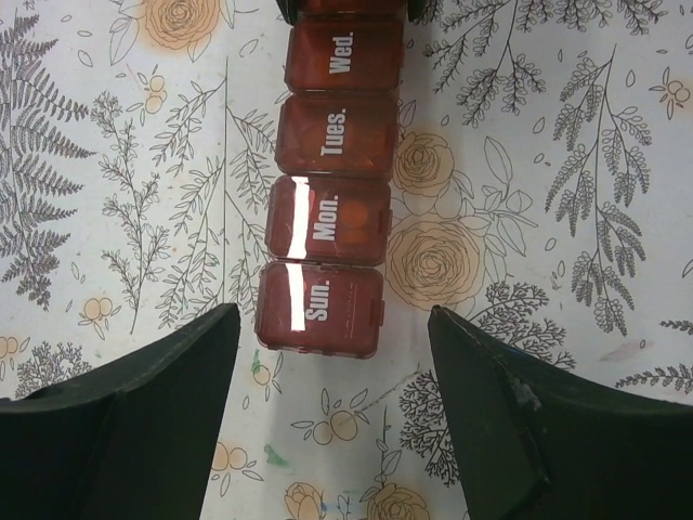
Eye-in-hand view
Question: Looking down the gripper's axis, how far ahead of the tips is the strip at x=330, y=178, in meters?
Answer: 0.031

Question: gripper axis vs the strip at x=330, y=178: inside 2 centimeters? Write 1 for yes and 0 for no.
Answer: 0

